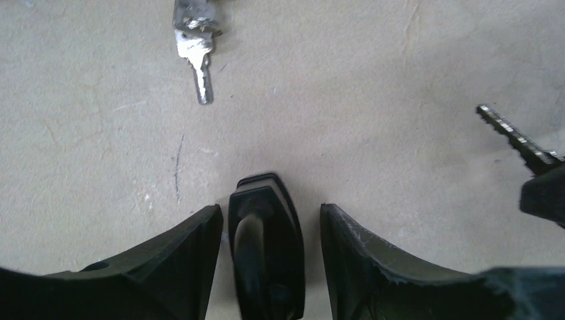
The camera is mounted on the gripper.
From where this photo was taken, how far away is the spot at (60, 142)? 0.149m
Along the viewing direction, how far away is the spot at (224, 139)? 0.150m
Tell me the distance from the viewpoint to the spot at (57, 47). 0.146m
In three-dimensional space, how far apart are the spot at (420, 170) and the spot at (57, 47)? 0.200m
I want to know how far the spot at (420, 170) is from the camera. 0.152m
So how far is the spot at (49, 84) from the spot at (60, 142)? 0.030m
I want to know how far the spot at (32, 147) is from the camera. 0.149m
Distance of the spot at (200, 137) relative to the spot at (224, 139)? 0.013m
